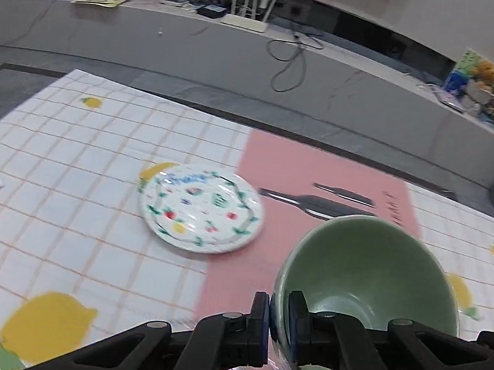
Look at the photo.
Q: Does the floral plate have a width larger than 40 cm? Return a boolean.
A: false
Q: What's the distance between the tablecloth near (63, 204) and the floral plate near (201, 213) (centimeters)?
A: My estimate is 17.3 cm.
Q: Give me the depth of the tablecloth. In centimeters, please.
A: It's about 35.6 cm away.
